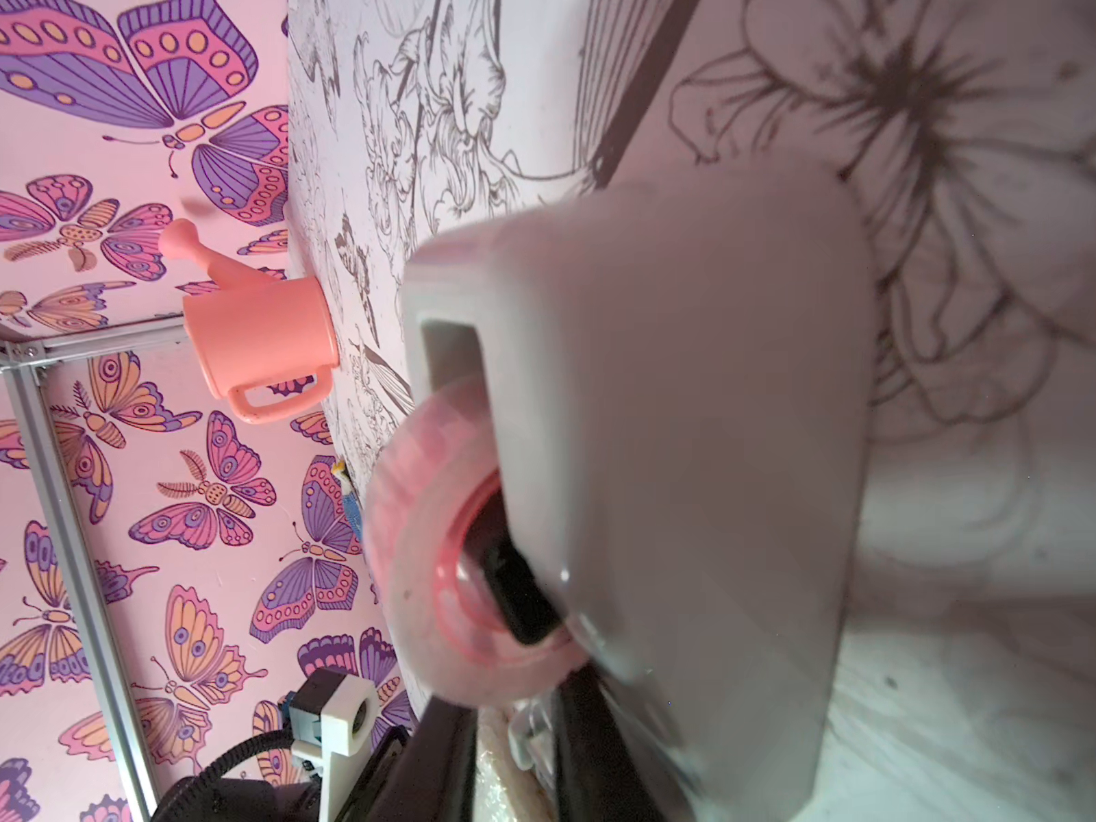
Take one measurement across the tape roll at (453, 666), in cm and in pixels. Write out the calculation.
Real size ≈ 4.4 cm
Edge pixels: (404, 422), (509, 702)
Size in pixels = √((509 - 404)² + (702 - 422)²) = 299 px
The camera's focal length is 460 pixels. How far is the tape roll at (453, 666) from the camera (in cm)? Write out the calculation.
Depth = focal length × real size / size in pixels = 460 × 4.4 / 299 = 6.8 cm
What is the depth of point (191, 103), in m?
0.350
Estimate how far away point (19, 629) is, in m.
0.663
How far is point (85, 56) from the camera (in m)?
0.291
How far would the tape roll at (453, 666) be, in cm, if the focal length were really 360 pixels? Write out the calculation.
Depth = focal length × real size / size in pixels = 360 × 4.4 / 299 = 5.3 cm
